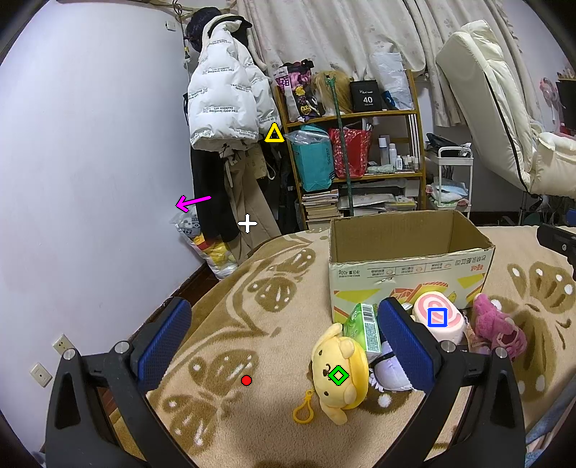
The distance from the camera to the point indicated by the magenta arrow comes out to 112.4 cm.
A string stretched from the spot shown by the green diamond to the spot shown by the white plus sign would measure 105.3 cm.
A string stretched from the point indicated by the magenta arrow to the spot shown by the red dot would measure 108.6 cm.
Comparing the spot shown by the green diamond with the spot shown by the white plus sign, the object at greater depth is the spot shown by the white plus sign.
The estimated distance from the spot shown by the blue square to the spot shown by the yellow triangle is 99.4 cm.
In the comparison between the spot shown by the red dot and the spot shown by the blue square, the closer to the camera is the spot shown by the blue square.
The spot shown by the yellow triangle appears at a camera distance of 97.4 cm.
